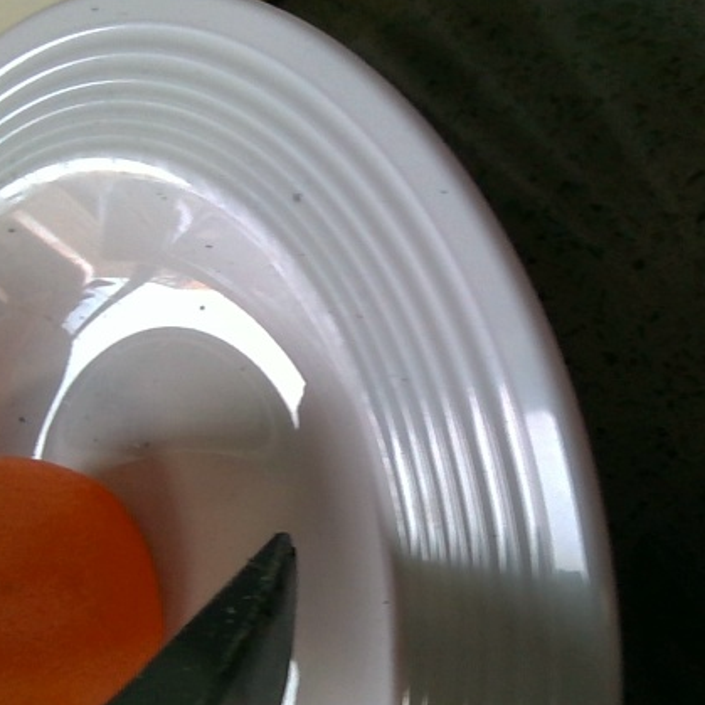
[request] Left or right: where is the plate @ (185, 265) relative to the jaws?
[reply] left
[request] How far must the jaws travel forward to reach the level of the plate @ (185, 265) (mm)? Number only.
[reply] 51
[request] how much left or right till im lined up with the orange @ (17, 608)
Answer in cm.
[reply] 7.5 to the left
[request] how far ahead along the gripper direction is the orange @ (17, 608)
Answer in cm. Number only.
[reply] 0.5
